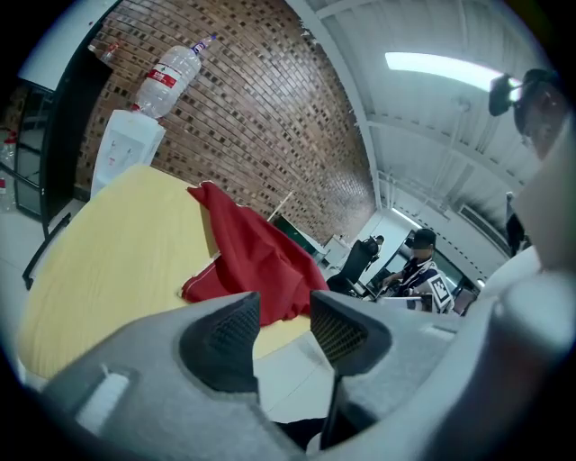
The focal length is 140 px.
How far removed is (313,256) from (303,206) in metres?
0.796

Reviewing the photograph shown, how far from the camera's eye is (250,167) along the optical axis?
1.282 meters

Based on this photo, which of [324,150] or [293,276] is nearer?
[293,276]

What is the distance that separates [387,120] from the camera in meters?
1.533

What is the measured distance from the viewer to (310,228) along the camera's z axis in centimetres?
256.1

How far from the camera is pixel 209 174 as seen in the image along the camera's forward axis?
1086 millimetres

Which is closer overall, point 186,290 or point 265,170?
point 186,290

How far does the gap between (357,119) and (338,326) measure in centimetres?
251.5

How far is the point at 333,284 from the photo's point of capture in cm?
138.6

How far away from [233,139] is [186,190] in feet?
2.920

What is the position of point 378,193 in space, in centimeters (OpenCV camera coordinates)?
(260.3, -100.0, 343.7)

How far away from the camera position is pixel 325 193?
2.197 meters

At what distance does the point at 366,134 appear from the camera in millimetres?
1911

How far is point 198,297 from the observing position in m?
0.160

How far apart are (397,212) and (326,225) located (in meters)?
2.934

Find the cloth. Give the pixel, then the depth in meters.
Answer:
(256, 261), 0.311 meters

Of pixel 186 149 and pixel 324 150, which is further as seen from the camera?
pixel 324 150

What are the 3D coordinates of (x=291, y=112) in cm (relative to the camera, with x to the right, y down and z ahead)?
(3.2, -115.9, 113.2)
